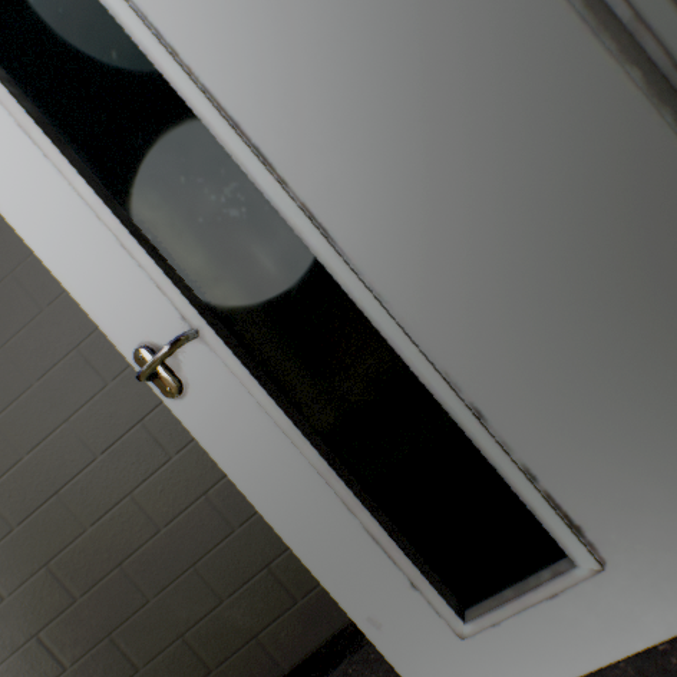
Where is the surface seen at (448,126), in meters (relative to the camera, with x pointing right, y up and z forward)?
(0.17, 0.33, 0.69)

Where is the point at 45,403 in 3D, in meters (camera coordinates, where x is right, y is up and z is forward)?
(-1.01, -0.22, 1.66)

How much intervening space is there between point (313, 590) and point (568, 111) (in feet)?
5.32

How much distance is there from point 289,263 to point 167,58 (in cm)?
39

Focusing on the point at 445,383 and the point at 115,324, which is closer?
the point at 445,383

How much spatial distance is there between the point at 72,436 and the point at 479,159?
1.61 metres

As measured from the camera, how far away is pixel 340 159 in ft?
2.46

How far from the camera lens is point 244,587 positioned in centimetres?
166

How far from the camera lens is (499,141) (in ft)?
2.22

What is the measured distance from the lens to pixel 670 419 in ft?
2.33

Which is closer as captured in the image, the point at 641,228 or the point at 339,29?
the point at 641,228

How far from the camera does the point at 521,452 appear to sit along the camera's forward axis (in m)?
0.79

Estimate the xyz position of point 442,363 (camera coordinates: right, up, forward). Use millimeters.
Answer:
(183, -42, 790)

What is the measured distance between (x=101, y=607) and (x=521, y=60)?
2042 millimetres

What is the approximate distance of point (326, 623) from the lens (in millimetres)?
1645

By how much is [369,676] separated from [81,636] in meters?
1.08

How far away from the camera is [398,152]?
2.37ft

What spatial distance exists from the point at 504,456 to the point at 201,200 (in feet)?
2.35

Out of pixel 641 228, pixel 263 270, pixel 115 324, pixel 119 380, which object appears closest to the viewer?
pixel 641 228

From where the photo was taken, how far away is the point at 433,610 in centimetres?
92

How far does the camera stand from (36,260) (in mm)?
1615

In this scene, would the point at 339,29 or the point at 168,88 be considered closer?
the point at 339,29

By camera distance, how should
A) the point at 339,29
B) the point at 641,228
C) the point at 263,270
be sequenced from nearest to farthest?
the point at 641,228 < the point at 339,29 < the point at 263,270
